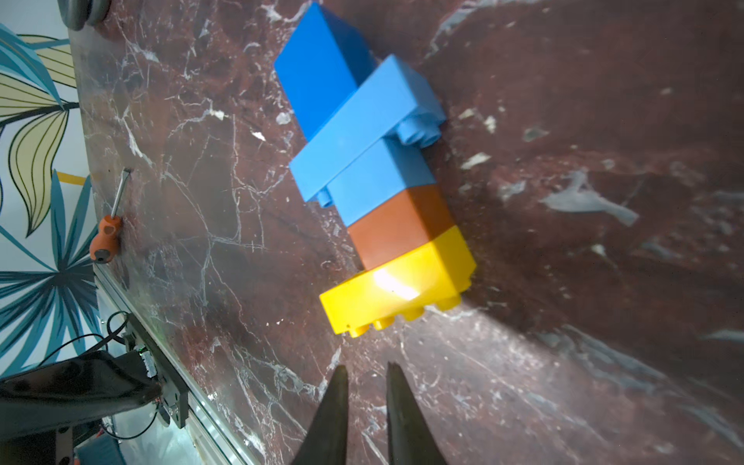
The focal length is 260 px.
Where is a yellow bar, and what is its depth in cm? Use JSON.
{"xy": [427, 276], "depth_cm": 9.2}
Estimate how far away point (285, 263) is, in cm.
18.7
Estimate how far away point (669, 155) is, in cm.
7.7
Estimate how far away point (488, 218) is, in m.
0.108
